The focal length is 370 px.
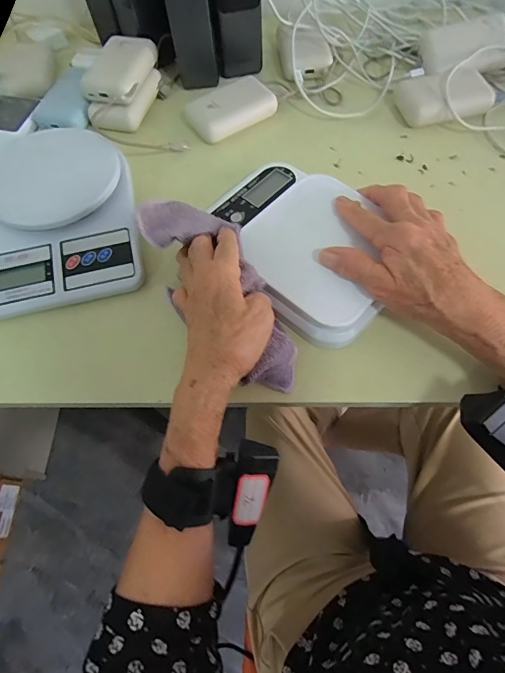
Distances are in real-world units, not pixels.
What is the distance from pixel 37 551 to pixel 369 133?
3.786 feet

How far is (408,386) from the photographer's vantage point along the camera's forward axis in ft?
1.029

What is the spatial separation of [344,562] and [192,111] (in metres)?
0.568

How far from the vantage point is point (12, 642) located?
878mm

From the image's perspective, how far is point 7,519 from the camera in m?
0.958

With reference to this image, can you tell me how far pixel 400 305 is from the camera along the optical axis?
293 mm

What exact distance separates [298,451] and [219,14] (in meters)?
0.579

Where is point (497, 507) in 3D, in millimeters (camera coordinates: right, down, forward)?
(316, 221, 483)

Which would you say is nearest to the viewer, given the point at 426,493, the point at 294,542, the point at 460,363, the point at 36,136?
the point at 460,363

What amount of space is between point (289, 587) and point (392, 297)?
37.4 centimetres

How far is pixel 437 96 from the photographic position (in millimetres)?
428

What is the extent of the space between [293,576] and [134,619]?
292mm

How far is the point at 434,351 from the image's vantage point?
324mm

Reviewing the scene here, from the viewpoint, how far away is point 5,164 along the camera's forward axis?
0.403m

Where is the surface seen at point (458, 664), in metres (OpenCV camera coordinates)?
(0.116, 0.185, 0.211)

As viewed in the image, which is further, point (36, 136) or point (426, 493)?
point (426, 493)

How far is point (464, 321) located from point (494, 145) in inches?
11.01

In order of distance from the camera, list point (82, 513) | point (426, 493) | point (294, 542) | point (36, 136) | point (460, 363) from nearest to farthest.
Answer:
point (460, 363) → point (36, 136) → point (294, 542) → point (426, 493) → point (82, 513)

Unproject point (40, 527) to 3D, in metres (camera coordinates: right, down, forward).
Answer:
(-0.547, 0.492, 0.963)

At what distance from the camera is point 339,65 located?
48.9 cm

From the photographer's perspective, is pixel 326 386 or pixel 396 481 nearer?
pixel 326 386

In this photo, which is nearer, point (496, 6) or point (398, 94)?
point (398, 94)

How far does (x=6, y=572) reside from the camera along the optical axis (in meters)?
0.923
